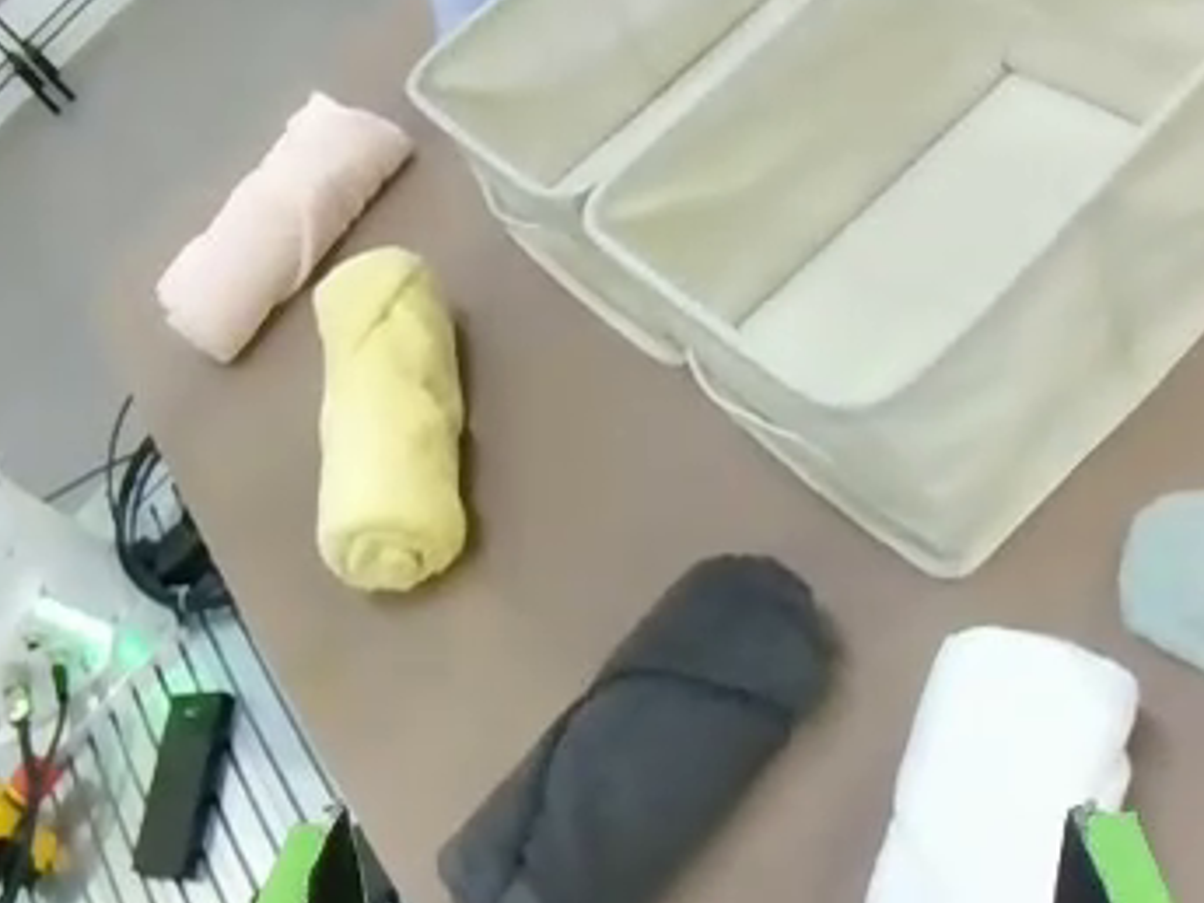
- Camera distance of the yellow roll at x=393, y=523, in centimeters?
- 66.5 cm
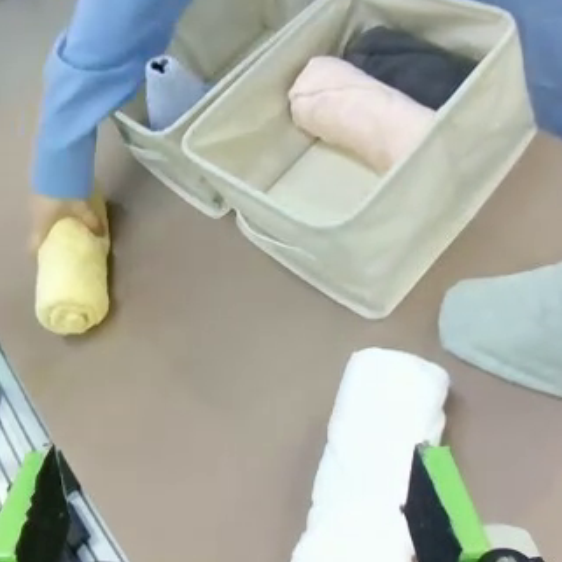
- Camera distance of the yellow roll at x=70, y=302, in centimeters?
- 66.3 cm
